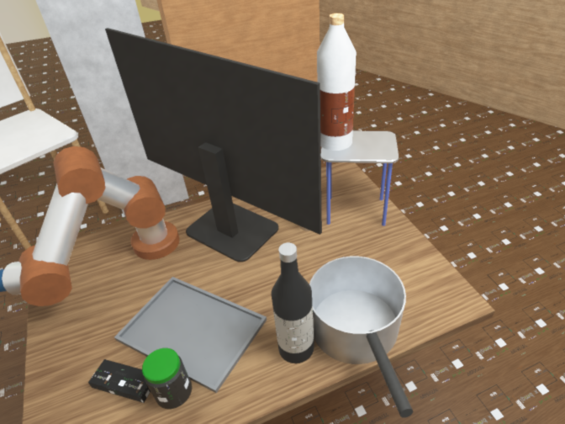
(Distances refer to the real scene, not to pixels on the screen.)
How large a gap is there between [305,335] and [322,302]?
0.172 meters

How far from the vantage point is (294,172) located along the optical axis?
3.020 feet

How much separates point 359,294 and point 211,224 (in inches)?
18.36

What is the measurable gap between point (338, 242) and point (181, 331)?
453 millimetres

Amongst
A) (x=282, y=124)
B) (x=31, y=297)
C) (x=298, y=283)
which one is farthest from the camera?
(x=31, y=297)

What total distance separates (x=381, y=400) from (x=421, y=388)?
0.149 meters

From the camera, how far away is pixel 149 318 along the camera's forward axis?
101.6cm

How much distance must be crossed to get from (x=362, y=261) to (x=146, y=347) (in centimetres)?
50.5

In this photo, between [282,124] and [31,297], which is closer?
[282,124]

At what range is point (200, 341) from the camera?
95.9 cm

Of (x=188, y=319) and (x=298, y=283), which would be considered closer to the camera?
(x=298, y=283)

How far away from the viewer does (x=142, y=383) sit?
2.867ft

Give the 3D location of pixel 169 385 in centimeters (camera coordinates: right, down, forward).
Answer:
(-20.2, 31.2, 79.7)

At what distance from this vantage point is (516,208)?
6.941 ft

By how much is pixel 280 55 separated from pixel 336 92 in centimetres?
130.8

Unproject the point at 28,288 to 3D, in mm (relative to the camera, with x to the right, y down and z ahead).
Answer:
(-514, 156, 919)

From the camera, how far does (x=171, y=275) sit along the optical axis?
3.656 feet

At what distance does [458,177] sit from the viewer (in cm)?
233.3

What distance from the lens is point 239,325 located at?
980 millimetres

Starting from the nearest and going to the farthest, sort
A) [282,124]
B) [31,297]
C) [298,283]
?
[298,283] → [282,124] → [31,297]

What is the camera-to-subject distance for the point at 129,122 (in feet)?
6.523

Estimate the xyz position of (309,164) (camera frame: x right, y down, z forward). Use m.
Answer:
(0.056, -0.096, 0.879)
